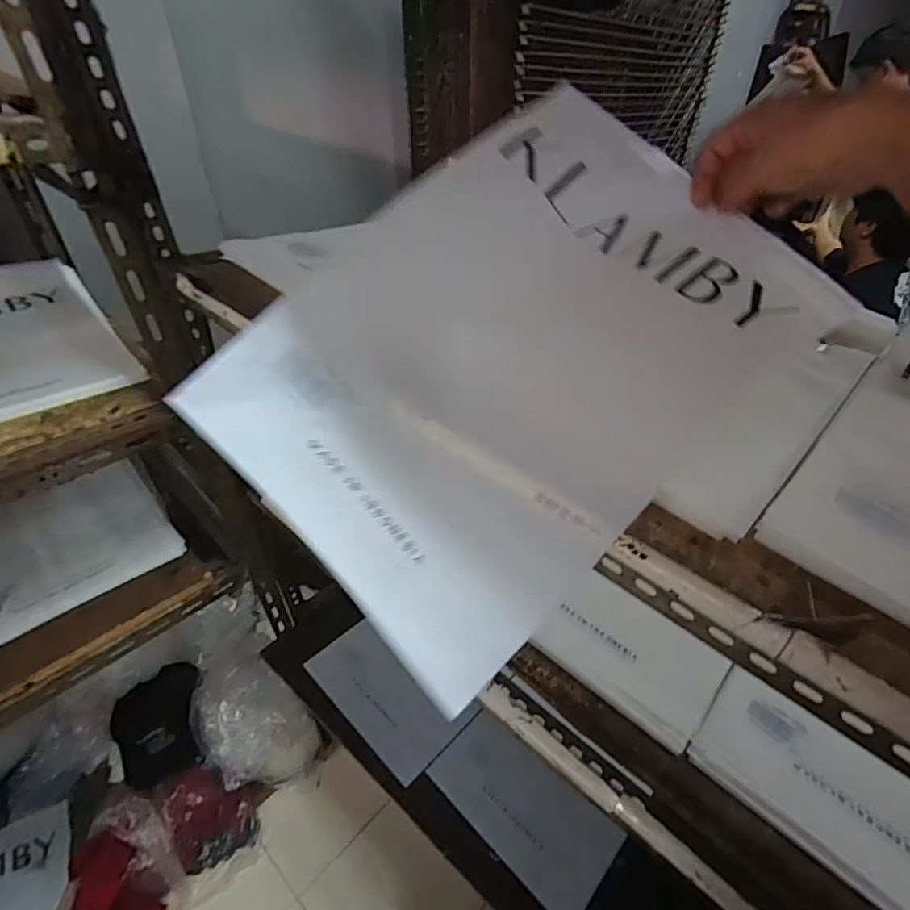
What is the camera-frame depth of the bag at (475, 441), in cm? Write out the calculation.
Edge pixels: (313, 557), (691, 179)
Real size parallel to the image plane ≈ 38.6 cm
Size in the image = √((691 - 313)² + (557 - 179)²) = 535 px
Focal length ≈ 520 px
Depth = focal length × real size / size in the image = 520 × 38.6 / 535 = 37.5 cm
